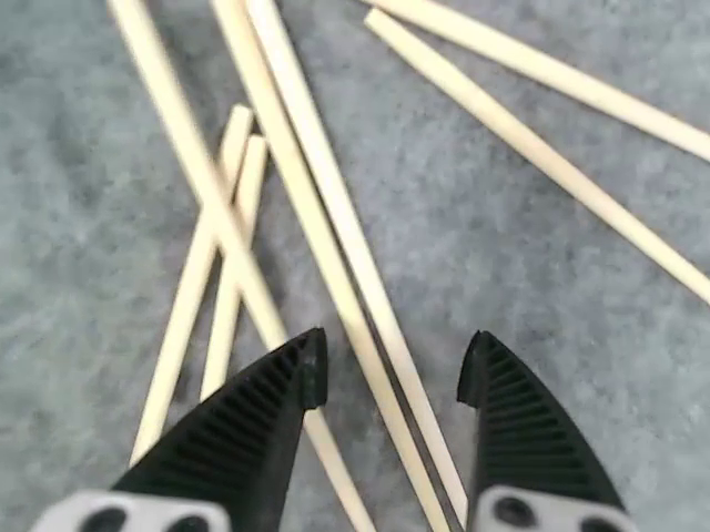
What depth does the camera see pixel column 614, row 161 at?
145 millimeters

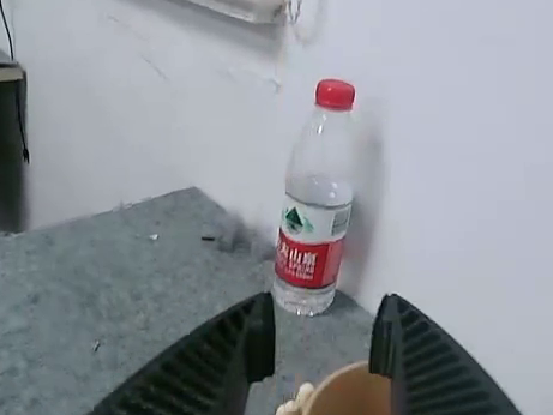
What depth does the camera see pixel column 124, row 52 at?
754 millimeters

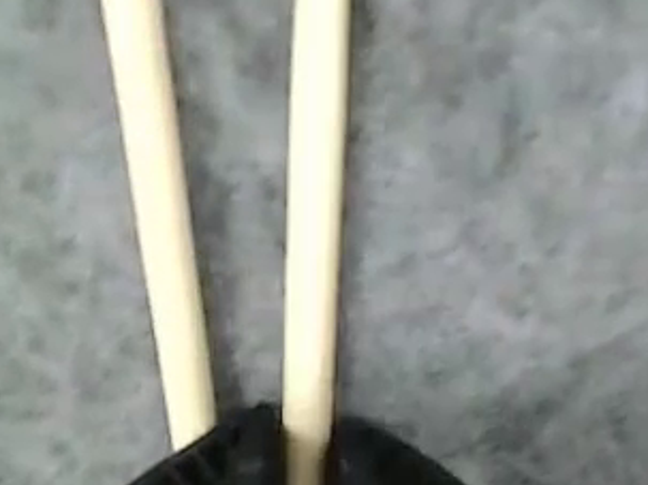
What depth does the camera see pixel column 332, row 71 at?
104 millimeters

